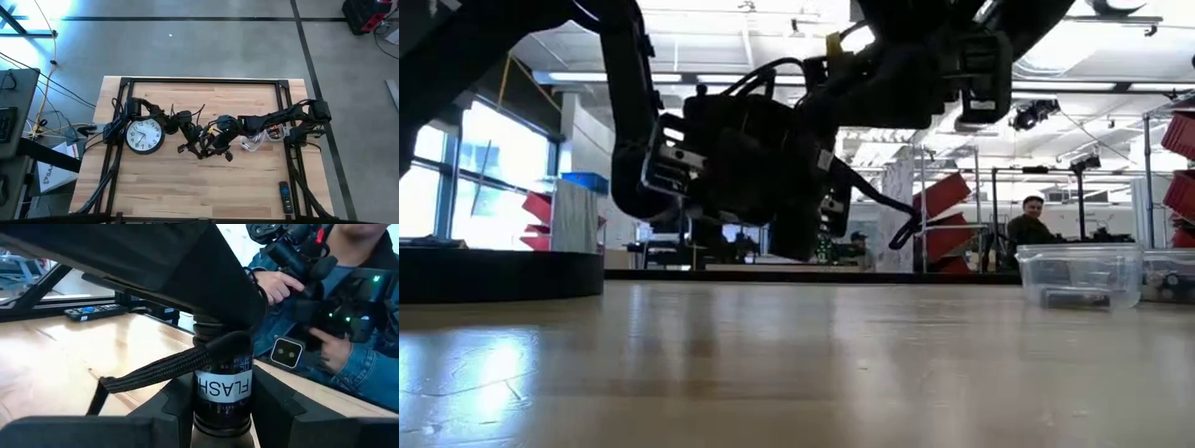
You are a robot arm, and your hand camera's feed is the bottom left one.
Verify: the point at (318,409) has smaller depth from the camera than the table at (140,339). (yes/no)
Yes.

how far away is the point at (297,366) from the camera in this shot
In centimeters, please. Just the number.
34.6

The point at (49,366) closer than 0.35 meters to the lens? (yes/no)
Yes.

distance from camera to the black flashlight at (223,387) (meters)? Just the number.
0.077

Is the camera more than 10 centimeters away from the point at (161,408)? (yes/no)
No.

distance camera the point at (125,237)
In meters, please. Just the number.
0.053

